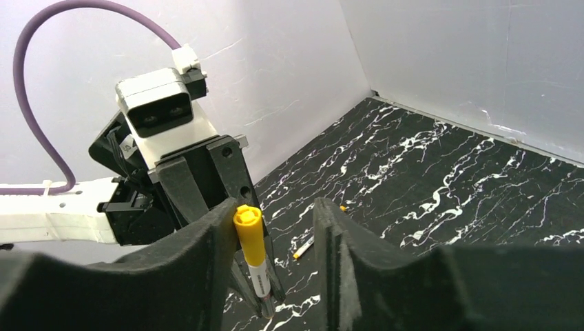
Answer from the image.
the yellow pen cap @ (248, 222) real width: 11 mm
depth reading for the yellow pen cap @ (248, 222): 128 mm
